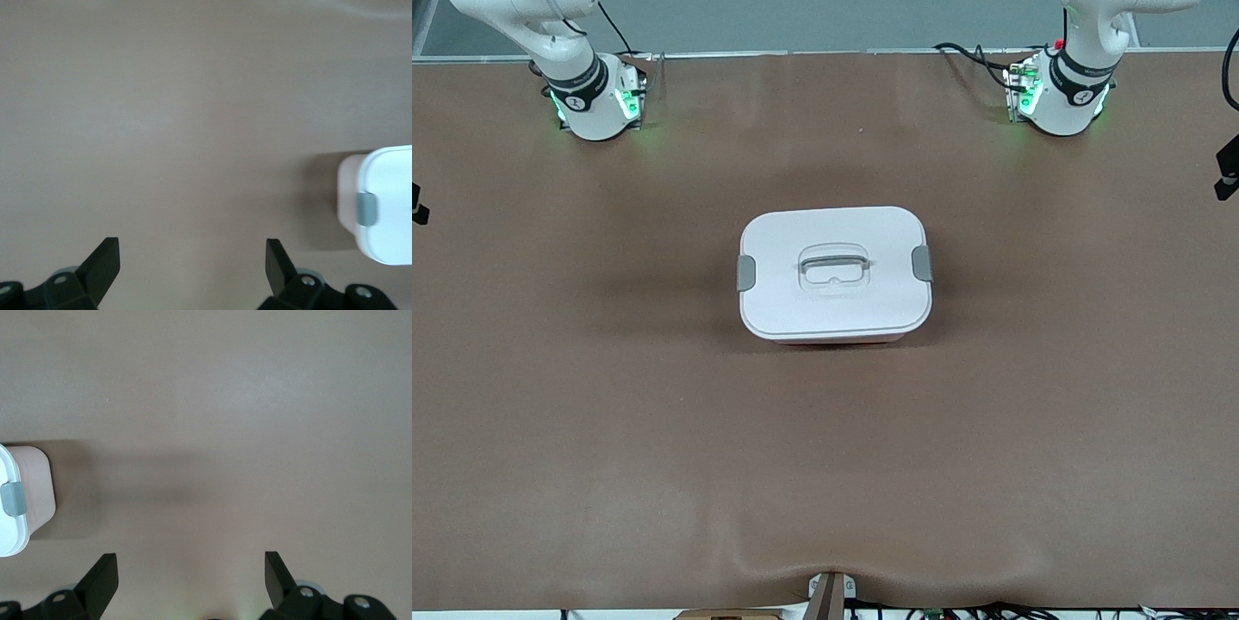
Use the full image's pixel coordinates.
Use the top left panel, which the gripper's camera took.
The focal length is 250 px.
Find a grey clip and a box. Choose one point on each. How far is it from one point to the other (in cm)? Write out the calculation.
Grey clip: at (368, 209), depth: about 49.1 cm
Box: at (380, 203), depth: about 49.2 cm
Gap across the image: about 2.8 cm
Depth gap = 49.2 - 49.1 = 0.1 cm
Distance = sqrt(gap across the image^2 + depth gap^2) = sqrt(2.8^2 + 0.1^2) = 2.8 cm
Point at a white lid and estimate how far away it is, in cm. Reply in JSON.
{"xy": [393, 193], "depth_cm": 49.0}
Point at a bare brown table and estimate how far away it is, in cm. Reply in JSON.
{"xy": [180, 115], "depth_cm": 63.9}
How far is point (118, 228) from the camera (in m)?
0.665
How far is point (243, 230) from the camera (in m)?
0.661
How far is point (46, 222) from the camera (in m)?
0.666
